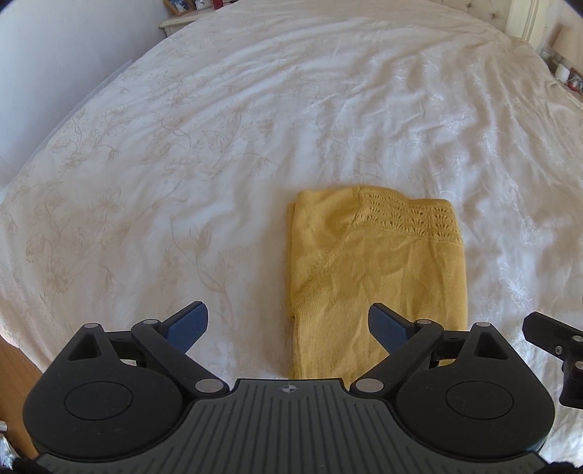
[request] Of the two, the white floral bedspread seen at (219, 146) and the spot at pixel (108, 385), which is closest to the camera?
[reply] The spot at pixel (108, 385).
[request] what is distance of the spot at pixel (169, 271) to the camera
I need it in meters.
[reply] Around 0.300 meters.
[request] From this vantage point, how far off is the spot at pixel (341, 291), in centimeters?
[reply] Around 25.8 centimeters.
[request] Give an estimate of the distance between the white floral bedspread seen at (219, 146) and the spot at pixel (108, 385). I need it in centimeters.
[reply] Around 39.4 centimeters.
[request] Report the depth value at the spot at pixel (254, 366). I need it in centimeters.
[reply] Around 24.9 centimeters.
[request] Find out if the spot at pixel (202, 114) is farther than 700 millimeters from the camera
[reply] No.
